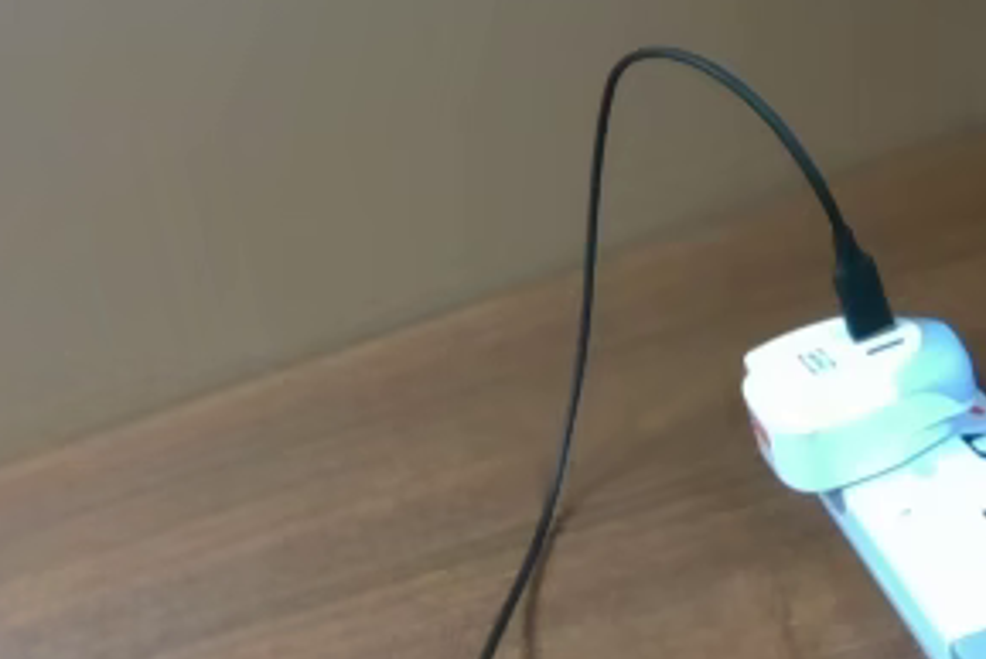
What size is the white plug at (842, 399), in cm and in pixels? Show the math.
Physical span ~ 6.9 cm
Endpoints: (754, 432), (966, 355)
Span in the image = sqrt((966 - 754)**2 + (432 - 355)**2) = 226 px
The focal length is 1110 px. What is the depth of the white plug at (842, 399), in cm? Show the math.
Depth = focal length * physical span / span in the image = 1110 * 6.9 / 226 = 33.9 cm
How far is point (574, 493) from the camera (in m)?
0.44
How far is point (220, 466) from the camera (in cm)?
57.2
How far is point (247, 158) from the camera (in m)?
0.60
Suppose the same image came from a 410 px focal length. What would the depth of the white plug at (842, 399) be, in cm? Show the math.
Depth = focal length * physical span / span in the image = 410 * 6.9 / 226 = 12.5 cm
